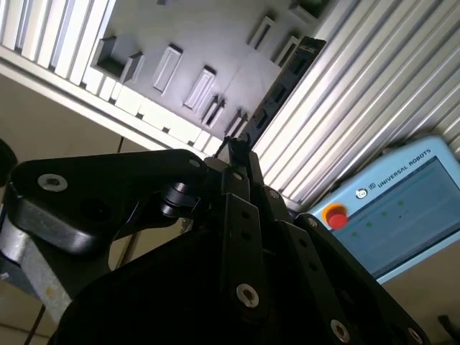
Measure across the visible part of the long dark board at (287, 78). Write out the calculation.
Actual size ≈ 6.0 cm
Opposite edges: (248, 135), (315, 39)
Size in the image = √((315 - 248)² + (135 - 39)²) = 117 px
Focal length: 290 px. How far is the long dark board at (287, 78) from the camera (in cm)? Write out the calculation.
Distance = focal length × actual size / size in the image = 290 × 6.0 / 117 = 14.9 cm
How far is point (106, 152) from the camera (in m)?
0.417
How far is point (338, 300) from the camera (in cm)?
7.2
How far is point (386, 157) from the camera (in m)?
0.383
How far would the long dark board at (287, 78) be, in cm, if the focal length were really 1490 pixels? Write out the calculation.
Distance = focal length × actual size / size in the image = 1490 × 6.0 / 117 = 76.4 cm
